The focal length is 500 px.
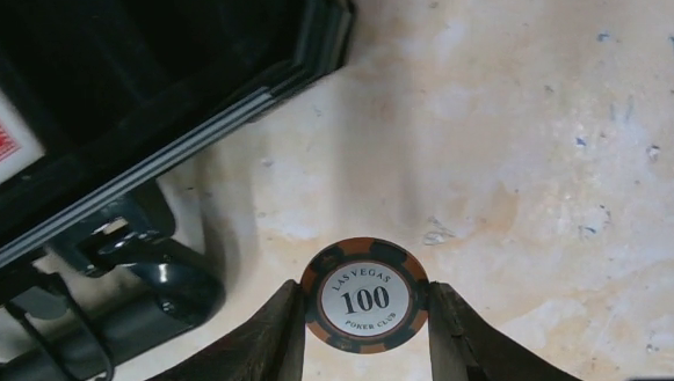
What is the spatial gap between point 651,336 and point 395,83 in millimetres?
144

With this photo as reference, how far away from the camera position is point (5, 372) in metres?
0.223

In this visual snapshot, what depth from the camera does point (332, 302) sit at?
14.8cm

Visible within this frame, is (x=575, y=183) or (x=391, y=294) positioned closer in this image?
(x=391, y=294)

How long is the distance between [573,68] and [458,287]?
9.2 cm

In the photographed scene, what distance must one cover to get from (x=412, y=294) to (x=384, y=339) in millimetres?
18

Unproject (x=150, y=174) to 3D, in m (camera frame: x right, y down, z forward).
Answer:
(-0.053, -0.004, 0.149)

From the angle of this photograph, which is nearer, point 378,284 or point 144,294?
point 378,284

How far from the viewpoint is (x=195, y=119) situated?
0.471 feet

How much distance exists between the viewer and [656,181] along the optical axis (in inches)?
6.71

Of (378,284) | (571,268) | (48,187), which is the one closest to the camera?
(378,284)

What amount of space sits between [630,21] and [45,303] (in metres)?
0.235

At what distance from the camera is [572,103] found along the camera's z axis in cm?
16.8

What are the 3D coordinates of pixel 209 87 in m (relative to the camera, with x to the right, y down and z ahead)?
(-0.036, -0.029, 0.148)

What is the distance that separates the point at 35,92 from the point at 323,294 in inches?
4.60

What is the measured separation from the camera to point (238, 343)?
95 mm

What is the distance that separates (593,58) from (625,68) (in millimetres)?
12

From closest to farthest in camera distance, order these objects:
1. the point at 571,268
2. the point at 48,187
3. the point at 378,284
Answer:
the point at 378,284 → the point at 48,187 → the point at 571,268

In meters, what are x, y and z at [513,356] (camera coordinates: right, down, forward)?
(0.031, 0.030, 0.085)

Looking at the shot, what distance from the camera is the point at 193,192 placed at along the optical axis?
0.669ft

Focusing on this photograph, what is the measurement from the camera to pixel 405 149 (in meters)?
0.184

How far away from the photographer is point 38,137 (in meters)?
0.178
